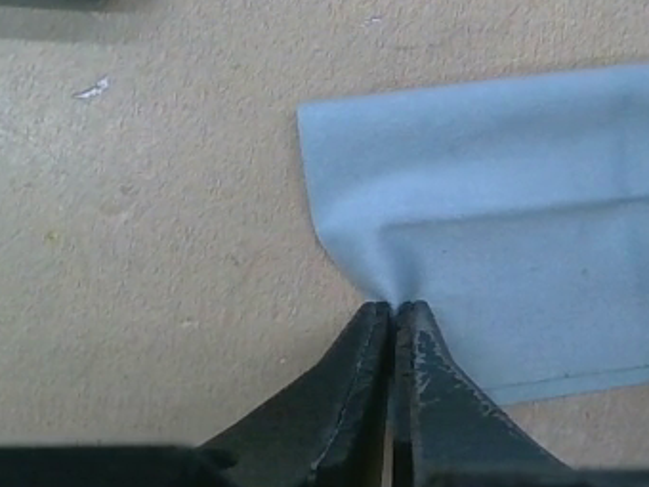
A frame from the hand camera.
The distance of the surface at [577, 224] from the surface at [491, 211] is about 1.9 cm.
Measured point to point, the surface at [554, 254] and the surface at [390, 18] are 5.9 cm apart.
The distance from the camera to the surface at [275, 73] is 14.9 cm.
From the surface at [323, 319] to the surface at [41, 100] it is 7.0 cm.
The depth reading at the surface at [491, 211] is 15.0 cm.
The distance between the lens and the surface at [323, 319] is 15.5 cm.
